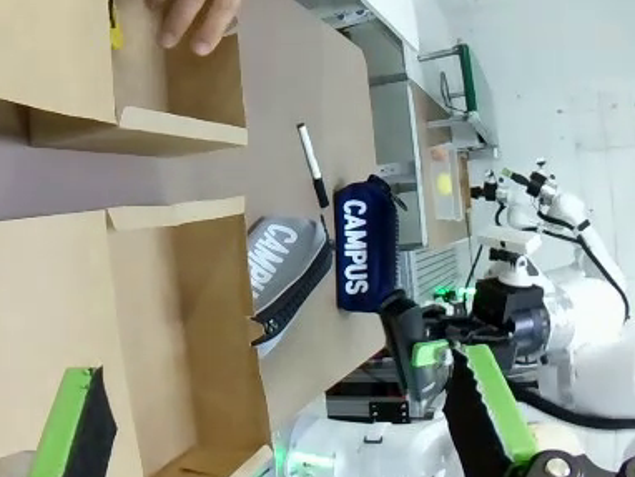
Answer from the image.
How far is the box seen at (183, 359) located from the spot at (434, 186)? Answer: 64.5 inches
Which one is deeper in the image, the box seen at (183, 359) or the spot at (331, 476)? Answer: the spot at (331, 476)
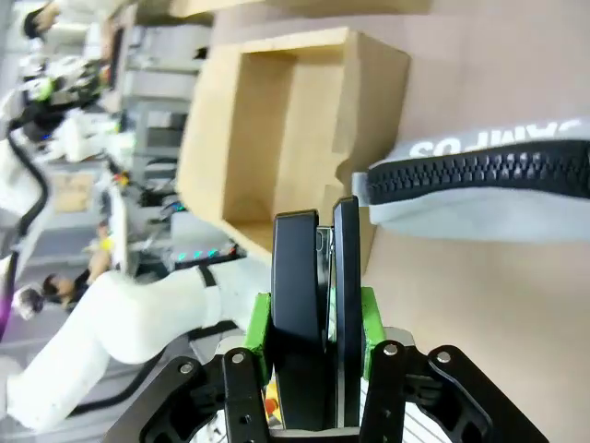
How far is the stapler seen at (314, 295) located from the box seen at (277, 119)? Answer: 13.9 inches
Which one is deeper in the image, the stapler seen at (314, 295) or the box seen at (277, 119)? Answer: the box
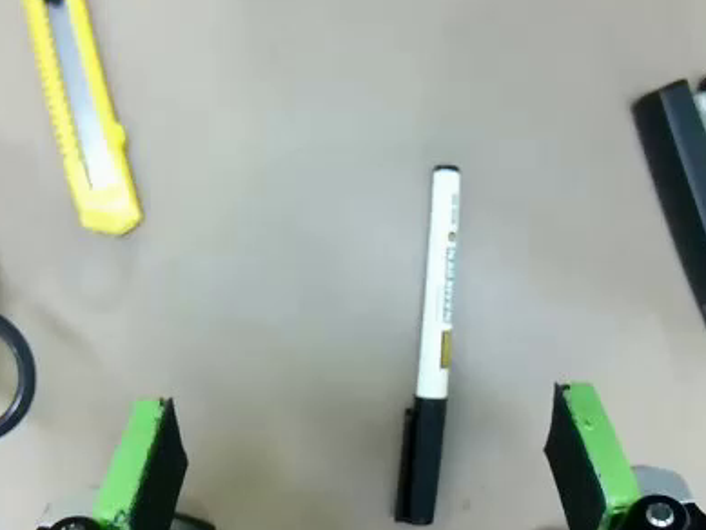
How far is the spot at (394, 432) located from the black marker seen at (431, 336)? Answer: 1.6 inches
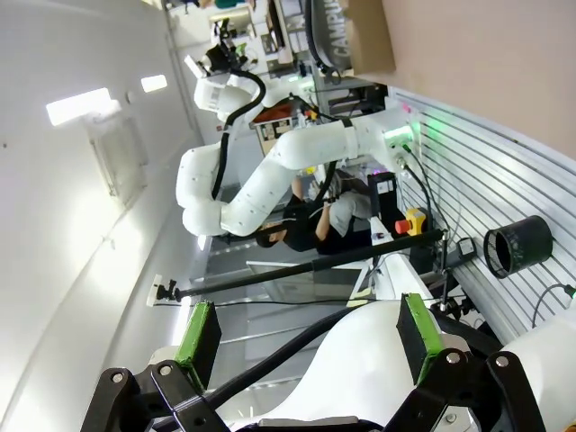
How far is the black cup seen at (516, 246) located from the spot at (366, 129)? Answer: 22.1 inches
